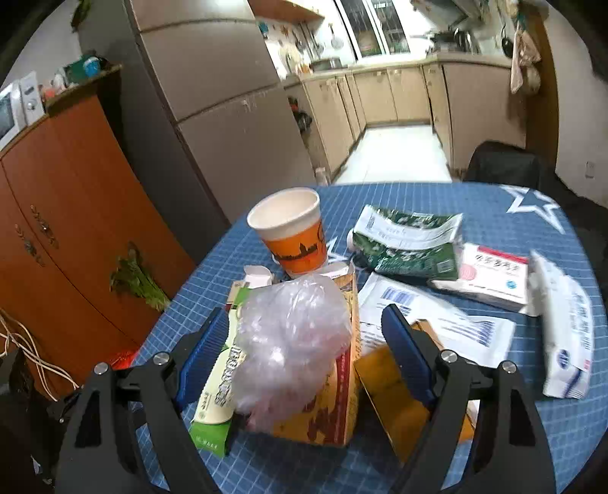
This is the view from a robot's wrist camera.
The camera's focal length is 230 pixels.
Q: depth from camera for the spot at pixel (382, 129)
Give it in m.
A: It's roughly 2.324 meters from the lens.
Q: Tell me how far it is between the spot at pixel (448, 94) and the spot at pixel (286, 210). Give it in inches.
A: Roughly 48.4 inches.
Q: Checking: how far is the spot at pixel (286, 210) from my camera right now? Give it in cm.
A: Around 24.6 centimeters.
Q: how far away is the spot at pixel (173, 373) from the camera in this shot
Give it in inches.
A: The spot at pixel (173, 373) sits about 2.6 inches away.
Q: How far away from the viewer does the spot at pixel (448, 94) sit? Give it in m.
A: The depth is 0.835 meters.
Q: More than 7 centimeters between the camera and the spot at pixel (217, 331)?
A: yes
